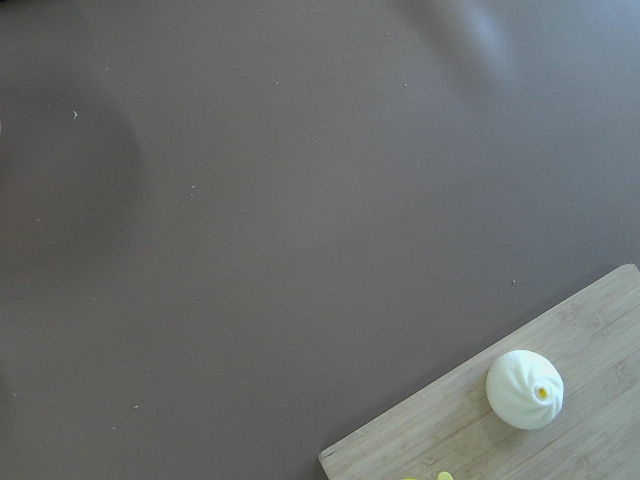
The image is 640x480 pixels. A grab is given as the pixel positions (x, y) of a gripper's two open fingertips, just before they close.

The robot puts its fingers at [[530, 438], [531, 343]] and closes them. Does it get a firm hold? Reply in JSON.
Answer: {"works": true}

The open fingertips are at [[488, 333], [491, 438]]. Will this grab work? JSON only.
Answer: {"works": false, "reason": "slips"}

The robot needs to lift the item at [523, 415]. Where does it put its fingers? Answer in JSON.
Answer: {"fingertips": [[515, 441], [519, 337]]}

